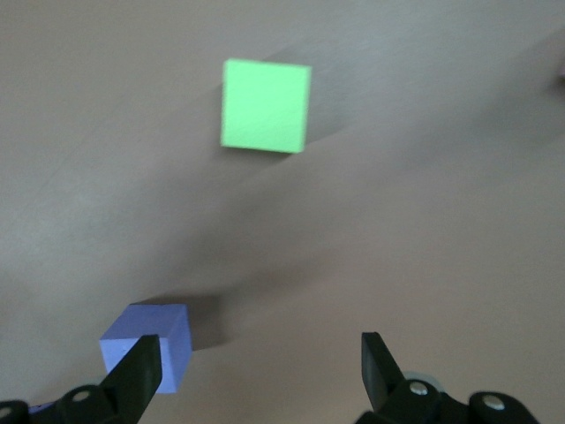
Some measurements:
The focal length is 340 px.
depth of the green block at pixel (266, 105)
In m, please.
0.245
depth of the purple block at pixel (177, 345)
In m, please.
0.320
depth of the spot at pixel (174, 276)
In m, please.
0.345
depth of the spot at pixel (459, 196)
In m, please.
0.316
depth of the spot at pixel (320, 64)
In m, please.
0.290
